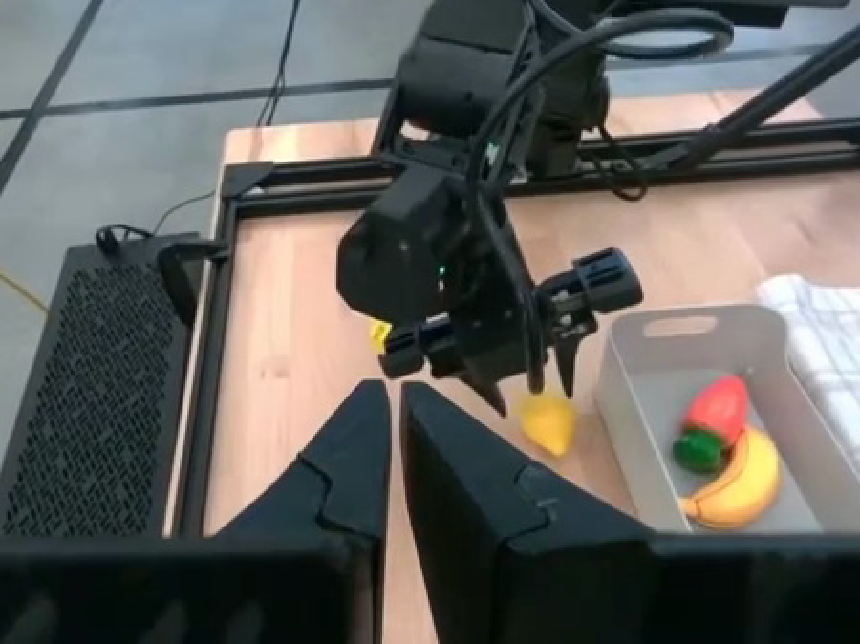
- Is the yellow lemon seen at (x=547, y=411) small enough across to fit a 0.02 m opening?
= No
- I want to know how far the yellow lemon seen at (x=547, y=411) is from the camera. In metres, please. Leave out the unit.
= 0.48
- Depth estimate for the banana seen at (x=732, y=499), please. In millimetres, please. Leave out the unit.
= 434
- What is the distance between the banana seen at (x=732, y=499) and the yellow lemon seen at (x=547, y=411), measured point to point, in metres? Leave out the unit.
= 0.14
